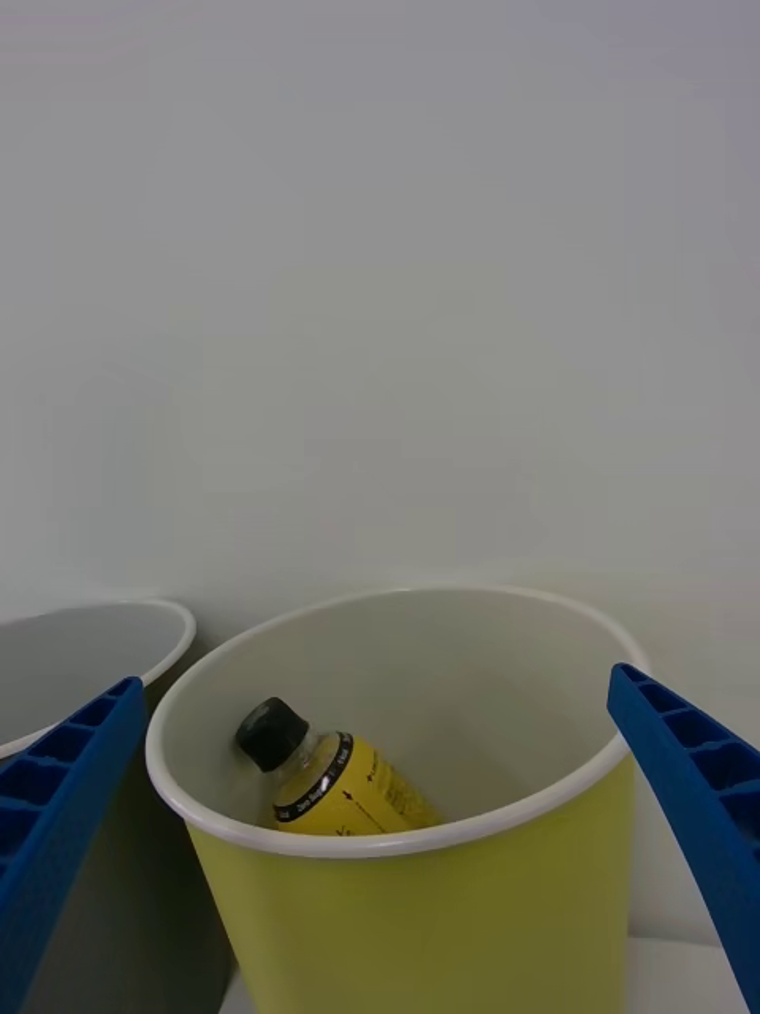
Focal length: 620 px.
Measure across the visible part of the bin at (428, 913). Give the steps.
Physical span ≈ 15.8 cm
Edges: (168, 802), (632, 802)
Span in the image = 632 - 168 = 464 px
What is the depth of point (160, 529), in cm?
40.4
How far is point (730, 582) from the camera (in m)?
0.32
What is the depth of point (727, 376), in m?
0.29
